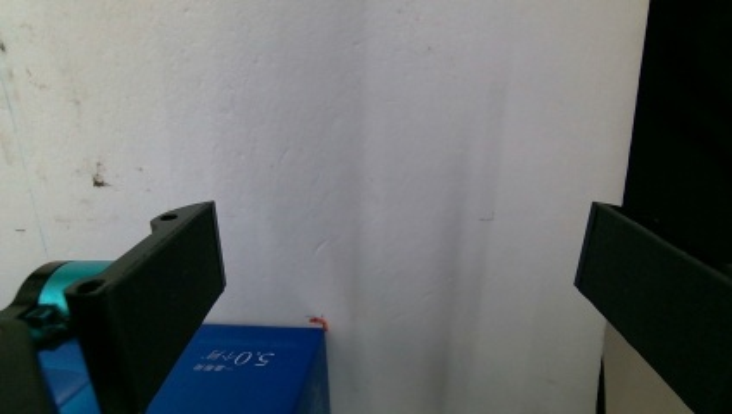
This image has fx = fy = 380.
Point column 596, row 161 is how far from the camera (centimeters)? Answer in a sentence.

The image puts point column 596, row 161 at a depth of 16.7 centimetres.

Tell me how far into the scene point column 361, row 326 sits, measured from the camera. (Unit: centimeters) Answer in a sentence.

Looking through the camera, point column 361, row 326 is about 19.6 centimetres away.

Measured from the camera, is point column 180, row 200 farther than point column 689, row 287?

yes

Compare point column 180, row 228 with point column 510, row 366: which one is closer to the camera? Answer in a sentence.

The nearer to the camera, of point column 180, row 228 and point column 510, row 366, is point column 180, row 228.

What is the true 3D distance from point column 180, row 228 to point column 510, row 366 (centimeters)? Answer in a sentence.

Between point column 180, row 228 and point column 510, row 366, the distance is 17.9 centimetres.

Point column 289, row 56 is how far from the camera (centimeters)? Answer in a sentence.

In this image, the depth of point column 289, row 56 is roughly 16.9 centimetres.

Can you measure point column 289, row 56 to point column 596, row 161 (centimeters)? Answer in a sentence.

The real-world distance between point column 289, row 56 and point column 596, row 161 is approximately 14.7 centimetres.

